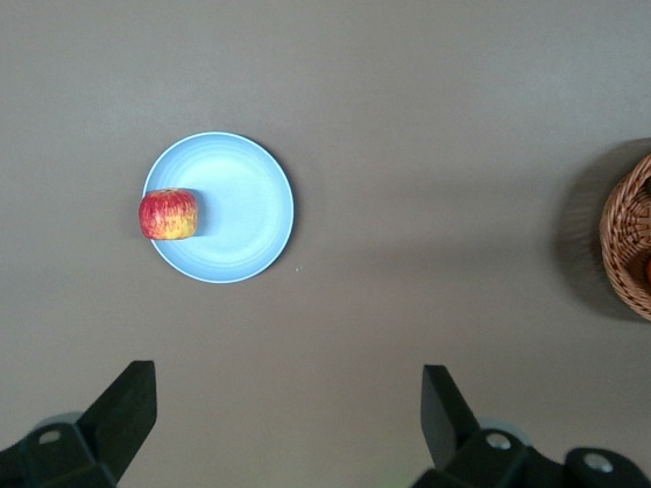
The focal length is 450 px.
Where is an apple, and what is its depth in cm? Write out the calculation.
Pixel: (169, 216)
Endpoints: (138, 216), (197, 213)
Apparent size = √((197 − 138)² + (216 − 213)²) = 59 px
Real size ≈ 7.0 cm
Depth = focal length × real size / apparent size = 450 × 7.0 / 59 = 53.4 cm
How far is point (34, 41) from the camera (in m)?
0.586
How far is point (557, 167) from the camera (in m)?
0.589
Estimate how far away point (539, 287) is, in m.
0.617
